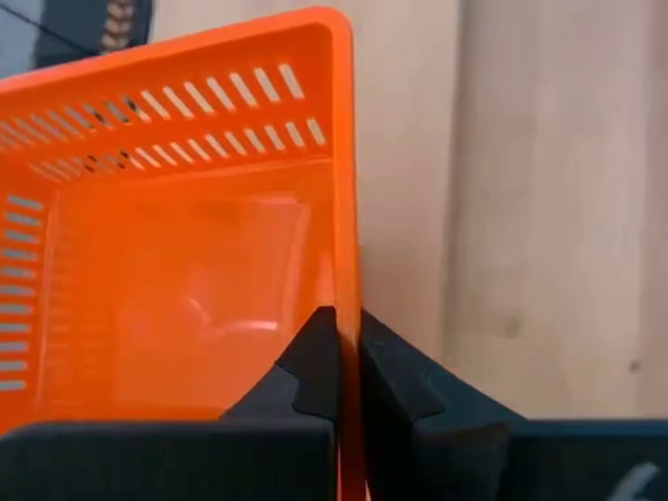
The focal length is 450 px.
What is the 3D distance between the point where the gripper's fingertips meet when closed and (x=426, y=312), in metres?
0.100

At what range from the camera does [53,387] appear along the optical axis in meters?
0.172

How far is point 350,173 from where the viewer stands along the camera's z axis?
9.9 centimetres

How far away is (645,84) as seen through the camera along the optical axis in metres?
0.229

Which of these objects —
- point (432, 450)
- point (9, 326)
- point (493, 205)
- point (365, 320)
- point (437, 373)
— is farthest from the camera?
point (493, 205)

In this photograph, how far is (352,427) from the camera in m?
0.088

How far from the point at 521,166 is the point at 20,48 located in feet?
7.445

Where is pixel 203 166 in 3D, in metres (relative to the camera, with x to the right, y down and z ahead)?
(-0.050, -0.032, 0.169)

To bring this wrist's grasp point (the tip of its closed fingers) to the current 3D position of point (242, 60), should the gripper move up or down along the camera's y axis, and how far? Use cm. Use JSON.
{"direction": "up", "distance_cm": 7.1}

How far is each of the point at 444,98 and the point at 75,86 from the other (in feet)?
0.522

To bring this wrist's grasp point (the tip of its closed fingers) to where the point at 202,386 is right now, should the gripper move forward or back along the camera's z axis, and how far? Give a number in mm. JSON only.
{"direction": "forward", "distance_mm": 50}

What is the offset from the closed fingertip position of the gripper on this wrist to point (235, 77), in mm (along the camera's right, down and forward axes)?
(-32, -73, 26)

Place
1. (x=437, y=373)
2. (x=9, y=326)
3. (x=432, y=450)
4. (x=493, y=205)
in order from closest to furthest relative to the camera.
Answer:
(x=432, y=450) → (x=437, y=373) → (x=9, y=326) → (x=493, y=205)

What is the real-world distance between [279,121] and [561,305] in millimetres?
165

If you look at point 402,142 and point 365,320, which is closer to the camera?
point 365,320

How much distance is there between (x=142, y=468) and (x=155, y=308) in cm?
14.5

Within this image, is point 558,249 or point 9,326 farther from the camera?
point 558,249

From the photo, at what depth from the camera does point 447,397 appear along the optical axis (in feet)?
0.215

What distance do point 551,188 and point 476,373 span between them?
0.331ft

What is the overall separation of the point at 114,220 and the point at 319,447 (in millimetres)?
171

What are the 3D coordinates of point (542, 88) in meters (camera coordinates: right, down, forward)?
(0.109, -0.085, 0.246)

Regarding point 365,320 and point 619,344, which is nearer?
point 365,320

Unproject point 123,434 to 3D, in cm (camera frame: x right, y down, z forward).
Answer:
(-1.7, 1.4, 3.4)

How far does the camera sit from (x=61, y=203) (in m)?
0.184

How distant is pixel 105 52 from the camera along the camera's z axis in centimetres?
155.1

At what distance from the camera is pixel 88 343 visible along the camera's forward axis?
0.173 m

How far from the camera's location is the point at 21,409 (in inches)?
6.50
